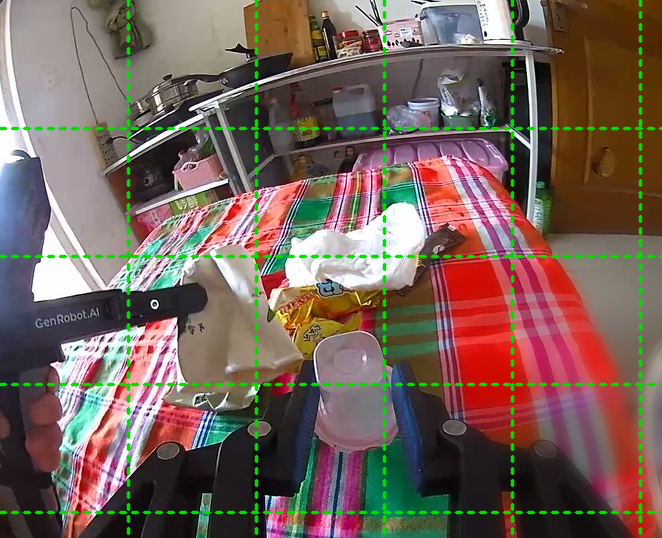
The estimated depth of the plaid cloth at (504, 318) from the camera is 18cm.
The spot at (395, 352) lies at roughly 19cm from the camera.
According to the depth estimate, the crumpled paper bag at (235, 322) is 17cm from the camera.
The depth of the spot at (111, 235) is 119cm.
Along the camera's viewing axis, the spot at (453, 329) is 18cm out.
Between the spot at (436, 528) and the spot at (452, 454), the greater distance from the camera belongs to the spot at (436, 528).
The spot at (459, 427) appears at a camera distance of 7cm.
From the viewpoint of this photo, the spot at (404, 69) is 106cm away.
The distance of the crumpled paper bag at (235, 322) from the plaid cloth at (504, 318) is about 17cm.
